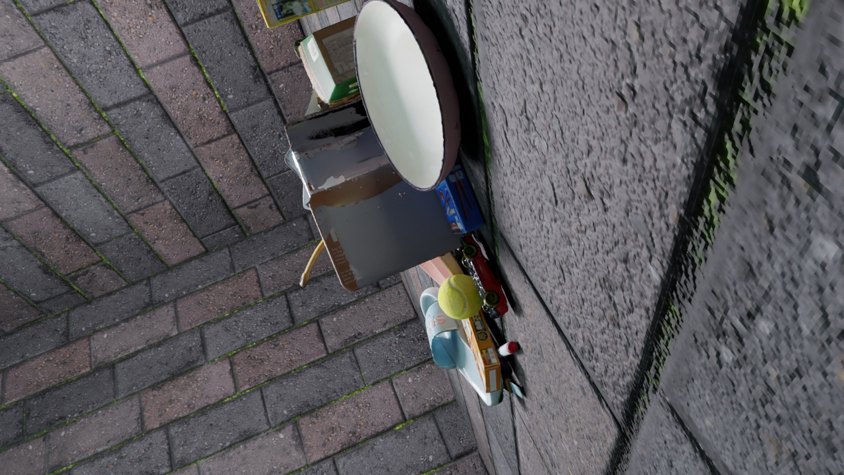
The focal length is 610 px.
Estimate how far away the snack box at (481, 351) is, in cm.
91.0
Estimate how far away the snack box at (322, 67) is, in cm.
89.0
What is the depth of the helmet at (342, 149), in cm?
105.7
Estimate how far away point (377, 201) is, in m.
0.71
